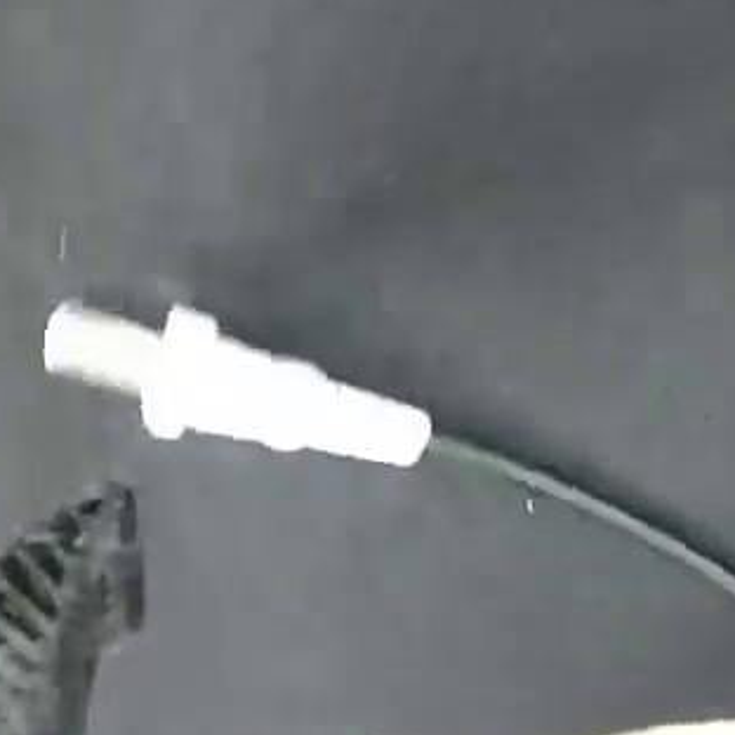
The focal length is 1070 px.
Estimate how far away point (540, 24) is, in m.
0.131
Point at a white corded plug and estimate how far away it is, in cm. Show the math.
Position in the image: (194, 380)
Edge pixels: (50, 317), (379, 463)
Size in the image = √((379 - 50)² + (463 - 317)²) = 360 px
Actual size ≈ 5.3 cm
Depth = focal length · actual size / size in the image = 1070 · 5.3 / 360 = 15.8 cm
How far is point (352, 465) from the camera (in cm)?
15.9
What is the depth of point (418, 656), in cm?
17.3
